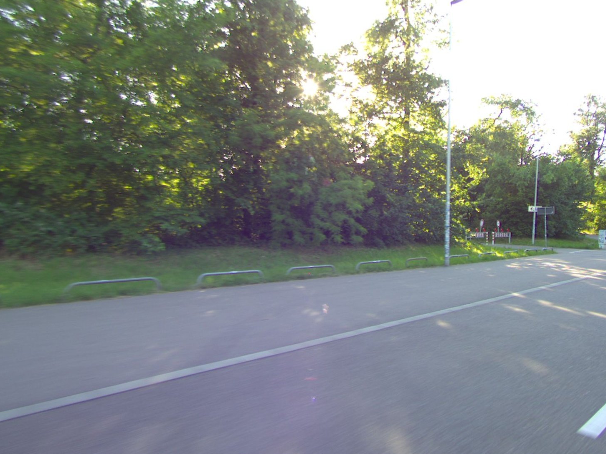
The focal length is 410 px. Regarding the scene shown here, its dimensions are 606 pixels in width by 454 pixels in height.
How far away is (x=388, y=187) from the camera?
72.1ft

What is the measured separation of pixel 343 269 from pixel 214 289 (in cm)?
525

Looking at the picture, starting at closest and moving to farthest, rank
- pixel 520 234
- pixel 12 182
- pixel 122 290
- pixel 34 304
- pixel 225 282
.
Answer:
pixel 34 304, pixel 122 290, pixel 225 282, pixel 12 182, pixel 520 234

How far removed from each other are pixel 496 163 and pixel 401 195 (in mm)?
22769

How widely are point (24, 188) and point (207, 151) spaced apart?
20.6 ft

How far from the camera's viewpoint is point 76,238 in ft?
41.6

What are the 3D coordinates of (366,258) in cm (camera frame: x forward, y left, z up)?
(1716, -266, -125)

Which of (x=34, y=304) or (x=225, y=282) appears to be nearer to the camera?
(x=34, y=304)

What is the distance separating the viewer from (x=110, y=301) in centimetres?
816

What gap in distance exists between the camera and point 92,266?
474 inches

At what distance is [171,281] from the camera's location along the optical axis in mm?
10191

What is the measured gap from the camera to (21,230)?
11854 mm

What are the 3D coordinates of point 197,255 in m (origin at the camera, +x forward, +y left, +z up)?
(14.37, 3.64, -0.94)

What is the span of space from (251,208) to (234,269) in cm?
411

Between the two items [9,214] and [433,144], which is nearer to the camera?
[9,214]

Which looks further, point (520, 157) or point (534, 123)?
point (520, 157)

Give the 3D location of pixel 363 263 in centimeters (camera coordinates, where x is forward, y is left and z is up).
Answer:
(1472, -214, -124)

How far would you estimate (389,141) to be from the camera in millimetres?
24655

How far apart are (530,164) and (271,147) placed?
103ft

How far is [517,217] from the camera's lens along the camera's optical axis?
120ft

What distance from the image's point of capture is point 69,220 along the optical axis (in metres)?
12.8

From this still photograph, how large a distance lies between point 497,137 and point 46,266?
40.0 m

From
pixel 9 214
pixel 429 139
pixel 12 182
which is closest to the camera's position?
pixel 9 214
